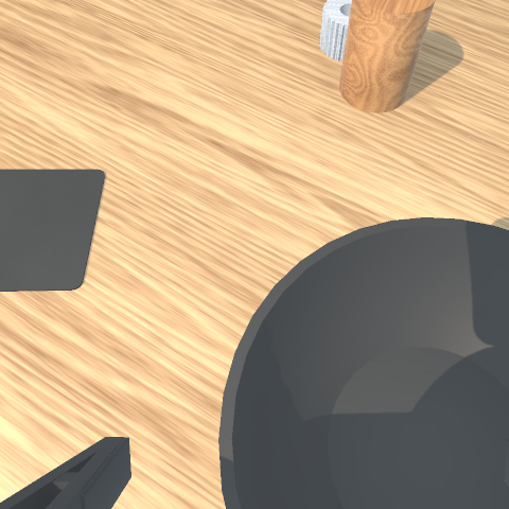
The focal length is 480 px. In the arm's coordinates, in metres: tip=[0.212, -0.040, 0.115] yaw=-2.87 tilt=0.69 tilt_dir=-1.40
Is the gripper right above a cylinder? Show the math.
Cylinder: at (382, 52)
Spot straight below the gripper: (305, 478)
Error right in the picture ≈ 0.028 m
Error up in the picture ≈ 0.154 m
Picture right, in the arm's axes = (cos(yaw), sin(yaw)) = (cos(-2.87), sin(-2.87)) = (-0.963, -0.268)
Picture up, in the arm's axes = (-sin(yaw), cos(yaw)) = (0.268, -0.963)
Move = error right × picture right + error up × picture up = 0.028 × (-0.963, -0.268) + 0.154 × (0.268, -0.963) = (0.014, -0.156) m
Goal = tip + move = (0.212, -0.040) + (0.014, -0.156) = (0.226, -0.196) m
Distance to move = √(0.014² + (-0.156)²) = 0.157 m
Lined up (within 0.02 m)? 0.157 ≥ 0.02, so no
